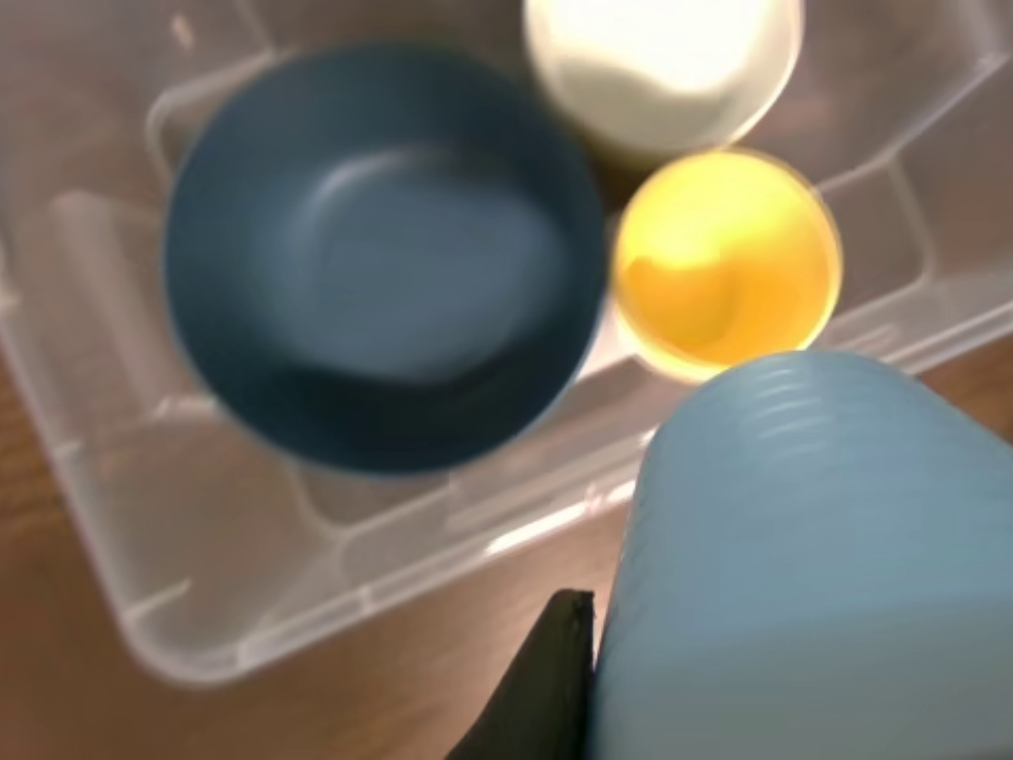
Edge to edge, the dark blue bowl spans 17cm.
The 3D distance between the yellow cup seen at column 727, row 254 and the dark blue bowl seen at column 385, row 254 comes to 16cm.
